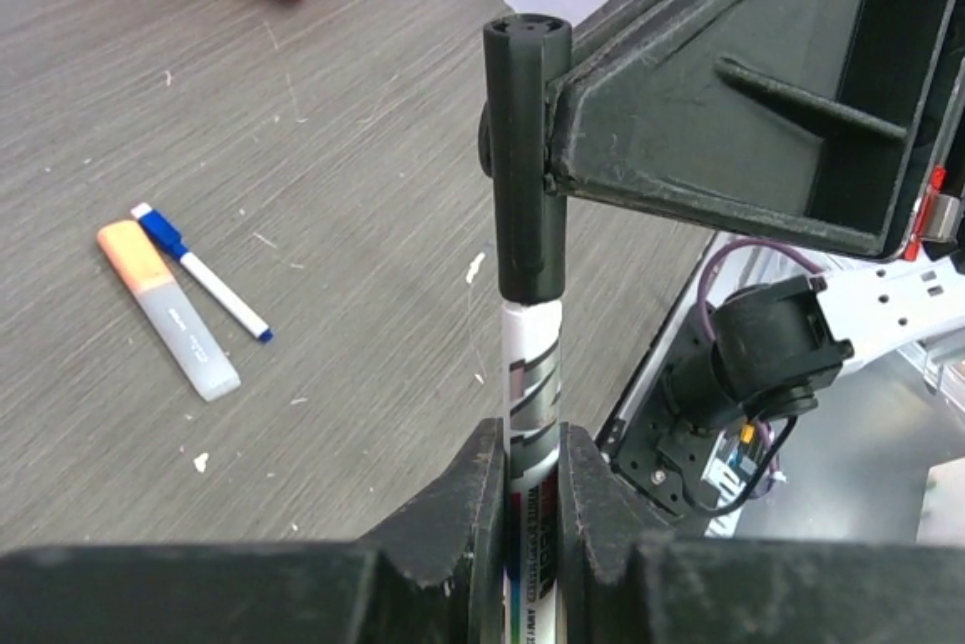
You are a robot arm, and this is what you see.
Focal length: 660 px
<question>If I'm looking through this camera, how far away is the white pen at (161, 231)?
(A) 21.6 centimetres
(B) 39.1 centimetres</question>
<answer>(B) 39.1 centimetres</answer>
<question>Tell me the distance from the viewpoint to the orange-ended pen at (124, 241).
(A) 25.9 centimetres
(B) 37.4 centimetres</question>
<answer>(B) 37.4 centimetres</answer>
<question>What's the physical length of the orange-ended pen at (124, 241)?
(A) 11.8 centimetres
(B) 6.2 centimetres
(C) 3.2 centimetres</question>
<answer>(A) 11.8 centimetres</answer>
